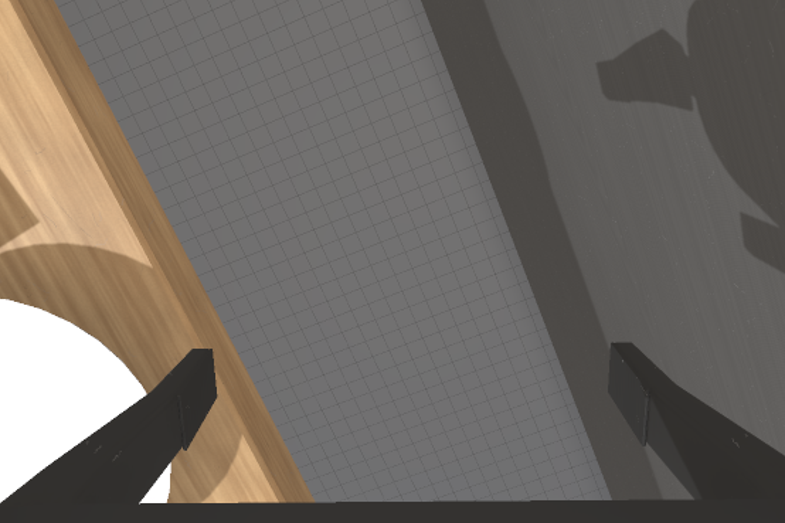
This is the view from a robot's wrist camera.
(1) How would you describe where the bowl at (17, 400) is, relative to the fingers, on all three gripper axes?
A: 0.170 meters left, 0.072 meters down, 0.098 meters forward B: 0.170 meters left, 0.072 meters up, 0.098 meters forward C: 0.170 meters right, 0.072 meters down, 0.098 meters forward D: 0.170 meters right, 0.072 meters up, 0.098 meters forward
Solution: A
(2) Is the spot at (716, 374) leftwards compared to the claw?
A: No B: Yes
Solution: A
(3) What's the along-axis gap between the gripper tips and the spot at (648, 325)?
A: 0.381 meters B: 0.174 meters C: 0.832 meters D: 1.821 meters
Solution: B
(4) What side-to-side motion aligns the claw with the spot at (648, 325)?
A: 0.135 meters left B: 0.135 meters right
Solution: B
